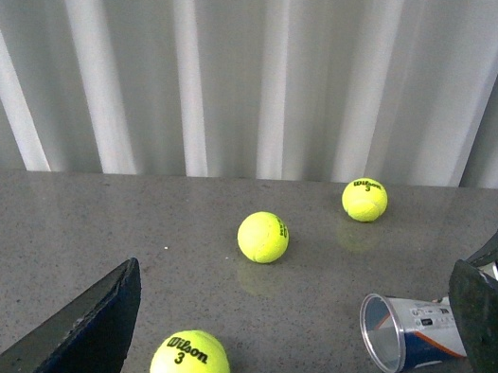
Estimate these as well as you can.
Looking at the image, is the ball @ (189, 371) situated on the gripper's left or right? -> left
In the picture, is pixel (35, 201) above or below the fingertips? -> above
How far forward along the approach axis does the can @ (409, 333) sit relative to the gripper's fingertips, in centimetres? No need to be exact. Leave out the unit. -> 14
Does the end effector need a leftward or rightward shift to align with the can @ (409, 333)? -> right
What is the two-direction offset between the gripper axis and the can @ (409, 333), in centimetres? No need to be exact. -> right: 12, down: 20
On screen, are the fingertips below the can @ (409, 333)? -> no
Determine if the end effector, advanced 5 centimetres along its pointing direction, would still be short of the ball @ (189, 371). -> yes
